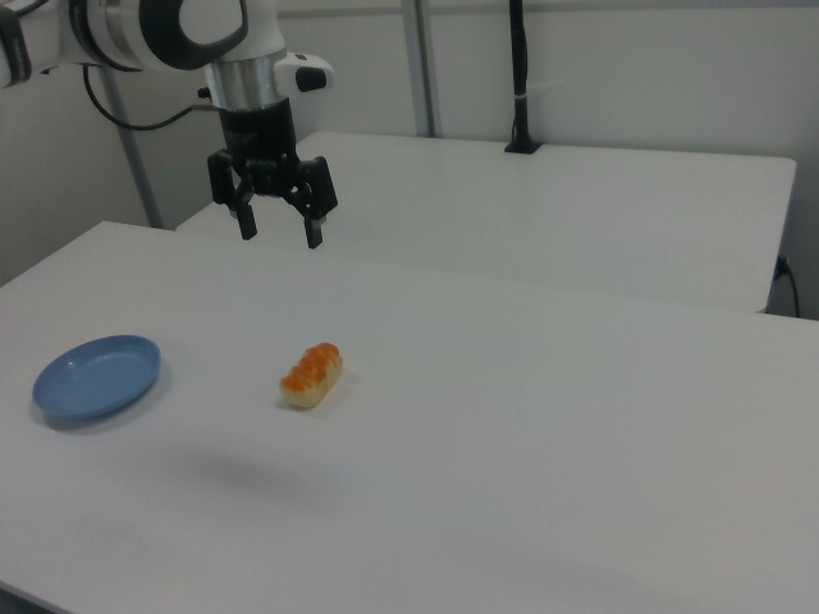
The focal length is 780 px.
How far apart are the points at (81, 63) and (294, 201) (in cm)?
24.6
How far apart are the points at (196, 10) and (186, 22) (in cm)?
1.5
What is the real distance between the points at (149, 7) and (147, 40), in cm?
2.7
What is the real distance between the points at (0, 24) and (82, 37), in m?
0.072
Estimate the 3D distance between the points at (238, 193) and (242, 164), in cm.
3.5
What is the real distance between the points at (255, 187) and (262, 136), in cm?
7.9
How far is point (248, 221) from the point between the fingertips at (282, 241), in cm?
4.7
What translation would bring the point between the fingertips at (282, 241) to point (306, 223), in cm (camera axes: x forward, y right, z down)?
-4.4, 3.4, -1.6
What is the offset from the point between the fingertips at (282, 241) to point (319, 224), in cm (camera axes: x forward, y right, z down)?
-3.5, 4.7, -1.6
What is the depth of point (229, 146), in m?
0.823
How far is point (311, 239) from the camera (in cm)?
87.3
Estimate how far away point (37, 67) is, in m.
0.694
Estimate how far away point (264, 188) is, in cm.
86.3
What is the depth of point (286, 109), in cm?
81.5
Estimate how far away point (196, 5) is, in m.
0.672
